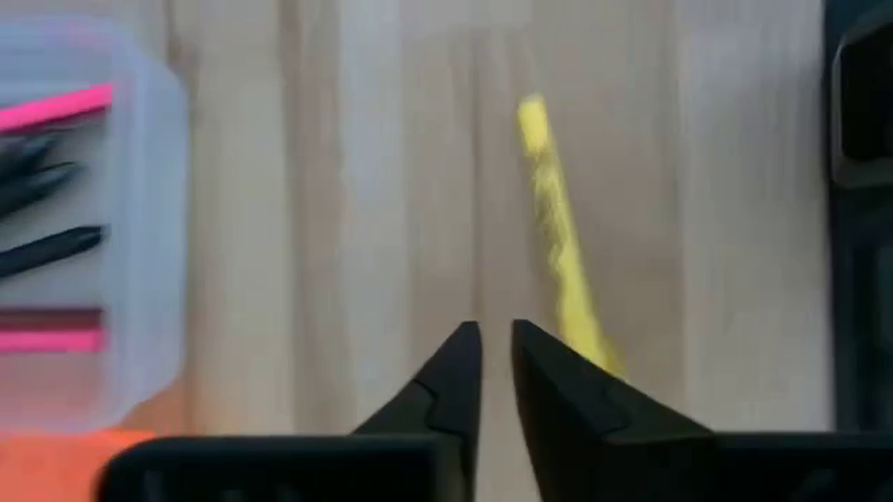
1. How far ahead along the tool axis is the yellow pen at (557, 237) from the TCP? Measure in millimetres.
60
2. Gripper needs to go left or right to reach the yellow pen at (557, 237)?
right
